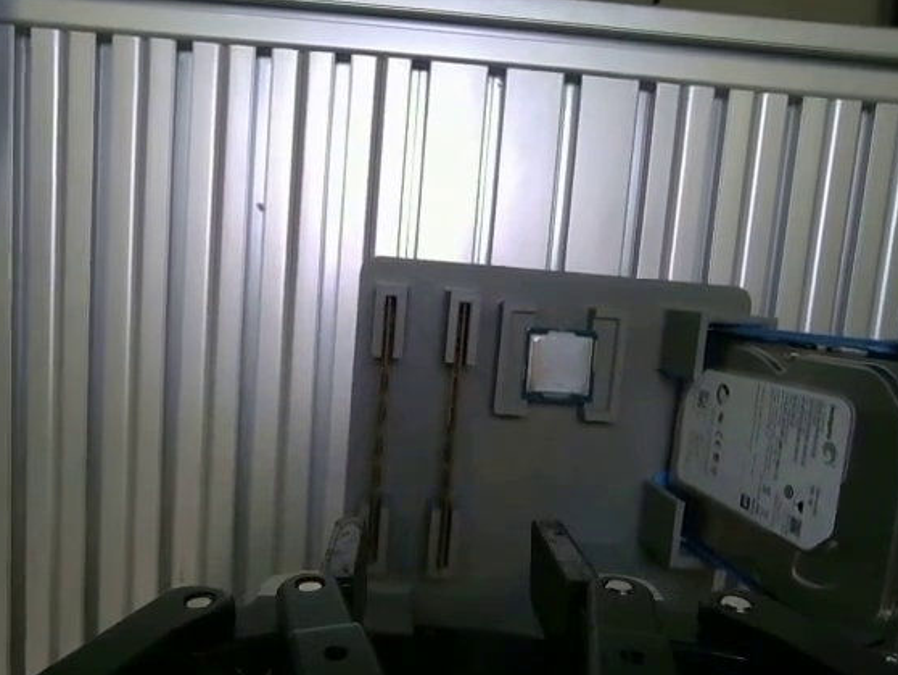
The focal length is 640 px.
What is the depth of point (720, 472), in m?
0.289
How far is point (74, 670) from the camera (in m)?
0.083
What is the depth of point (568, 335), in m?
0.319
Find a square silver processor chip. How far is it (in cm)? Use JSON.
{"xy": [557, 351], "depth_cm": 31.9}
